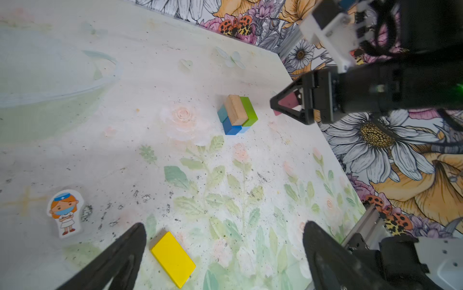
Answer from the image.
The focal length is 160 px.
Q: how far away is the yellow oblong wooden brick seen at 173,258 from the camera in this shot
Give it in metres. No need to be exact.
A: 0.22 m
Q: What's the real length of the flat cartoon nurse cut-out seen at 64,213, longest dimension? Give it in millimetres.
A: 50 mm
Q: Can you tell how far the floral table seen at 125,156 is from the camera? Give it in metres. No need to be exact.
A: 0.26 m
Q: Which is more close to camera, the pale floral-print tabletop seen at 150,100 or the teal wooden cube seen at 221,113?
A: the pale floral-print tabletop
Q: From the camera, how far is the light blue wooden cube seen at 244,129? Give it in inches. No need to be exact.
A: 16 in
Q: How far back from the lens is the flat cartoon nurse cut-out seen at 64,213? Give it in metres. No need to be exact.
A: 0.19 m
